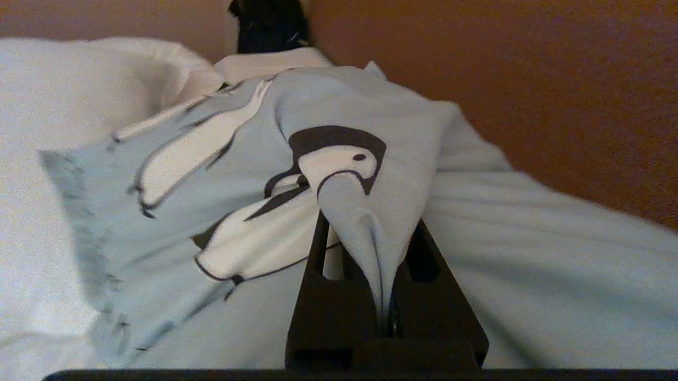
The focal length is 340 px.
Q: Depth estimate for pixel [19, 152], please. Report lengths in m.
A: It's about 0.529 m away.
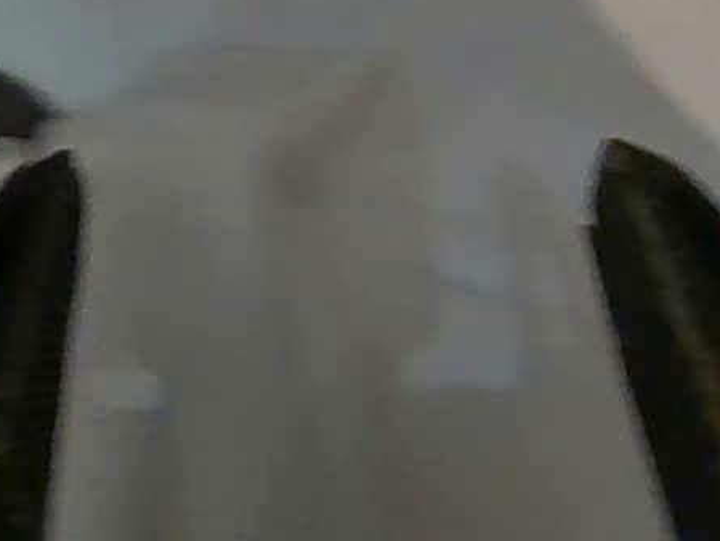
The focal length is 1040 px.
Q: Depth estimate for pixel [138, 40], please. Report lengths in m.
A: It's about 0.165 m away.
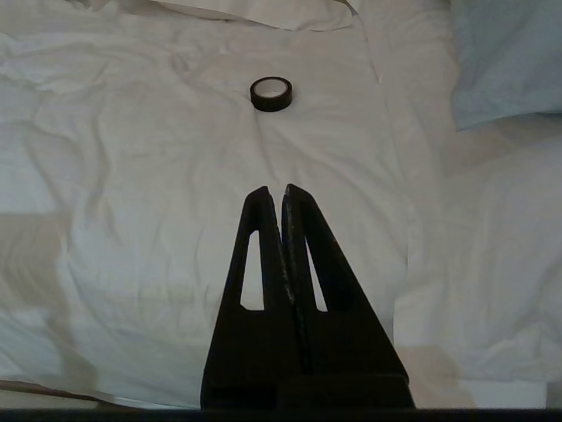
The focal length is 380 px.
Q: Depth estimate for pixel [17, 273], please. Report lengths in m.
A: It's about 0.326 m away.
